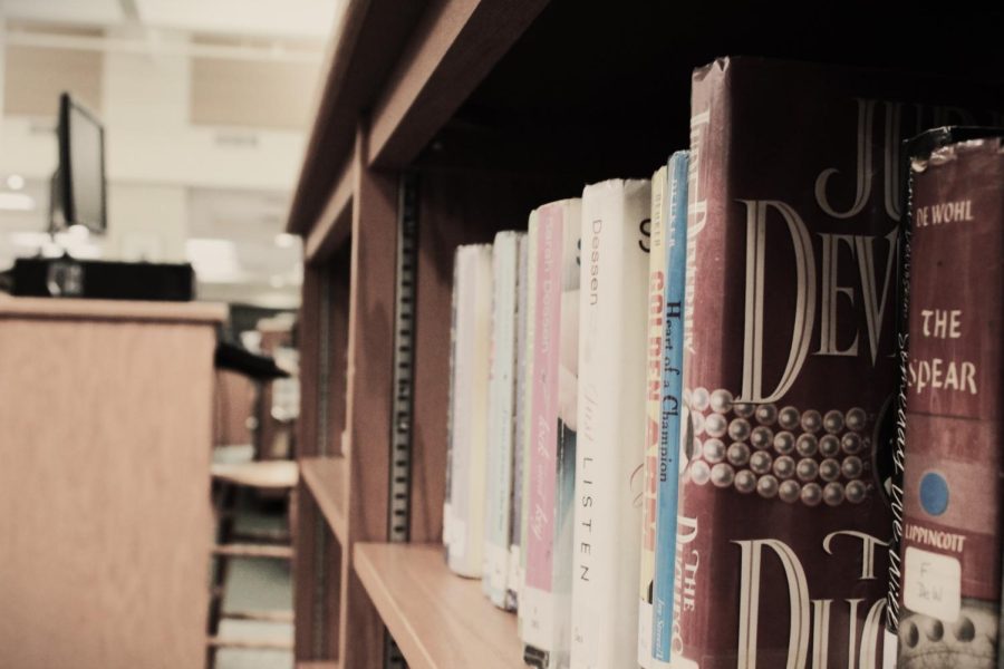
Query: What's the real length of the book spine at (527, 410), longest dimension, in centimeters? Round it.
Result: Estimated 22cm.
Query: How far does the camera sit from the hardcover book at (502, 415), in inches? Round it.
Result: I'd estimate 31in.
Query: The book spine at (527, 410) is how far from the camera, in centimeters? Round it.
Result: About 73cm from the camera.
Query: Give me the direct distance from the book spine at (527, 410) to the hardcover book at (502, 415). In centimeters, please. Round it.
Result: Roughly 5cm in a straight line.
